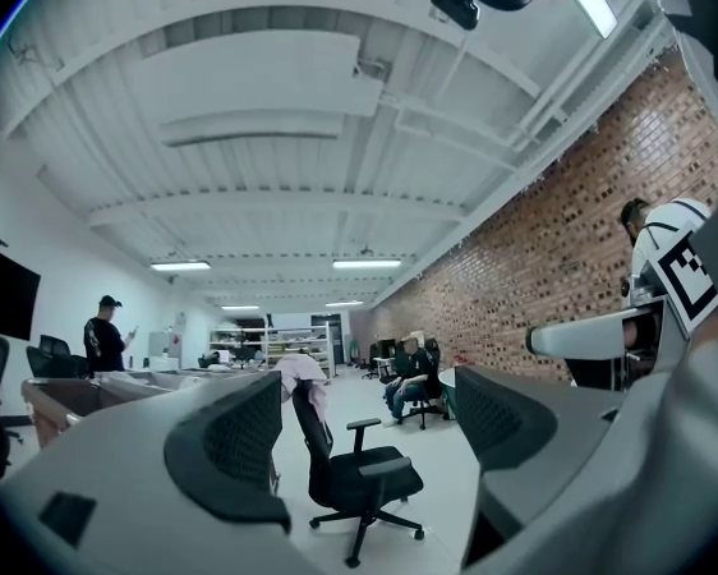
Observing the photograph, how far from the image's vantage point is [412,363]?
2658mm

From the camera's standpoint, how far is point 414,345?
2657 millimetres

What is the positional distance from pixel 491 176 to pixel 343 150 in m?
1.89

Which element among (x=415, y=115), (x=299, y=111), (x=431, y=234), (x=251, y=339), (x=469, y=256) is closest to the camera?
(x=299, y=111)

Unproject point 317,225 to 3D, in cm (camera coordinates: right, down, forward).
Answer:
(-63.9, -93.6, 282.3)

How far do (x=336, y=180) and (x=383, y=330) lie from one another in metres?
4.89

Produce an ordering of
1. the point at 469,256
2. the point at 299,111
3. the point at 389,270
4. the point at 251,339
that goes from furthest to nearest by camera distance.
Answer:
the point at 251,339 → the point at 389,270 → the point at 469,256 → the point at 299,111

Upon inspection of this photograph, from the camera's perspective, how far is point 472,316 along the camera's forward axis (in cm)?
249.4

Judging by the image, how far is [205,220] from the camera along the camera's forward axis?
7.559ft

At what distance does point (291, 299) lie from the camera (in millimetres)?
5683

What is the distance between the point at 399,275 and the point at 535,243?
3.54 meters

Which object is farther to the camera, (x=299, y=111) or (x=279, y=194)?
(x=279, y=194)

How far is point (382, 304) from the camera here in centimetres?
604.1

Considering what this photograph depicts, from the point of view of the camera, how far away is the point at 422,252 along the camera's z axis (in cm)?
387.8

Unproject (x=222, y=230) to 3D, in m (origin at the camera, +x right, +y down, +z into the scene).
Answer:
(-2.123, -0.849, 2.614)

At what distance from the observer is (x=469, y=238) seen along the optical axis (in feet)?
8.06

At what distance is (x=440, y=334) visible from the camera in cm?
322.9

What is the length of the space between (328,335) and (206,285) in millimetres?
3768

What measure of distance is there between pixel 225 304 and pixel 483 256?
648.7 centimetres

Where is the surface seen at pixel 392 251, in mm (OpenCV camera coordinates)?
(696, -755, 3892)

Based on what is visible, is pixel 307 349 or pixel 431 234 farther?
pixel 307 349

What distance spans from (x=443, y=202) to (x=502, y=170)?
913mm

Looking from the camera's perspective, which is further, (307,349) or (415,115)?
(307,349)
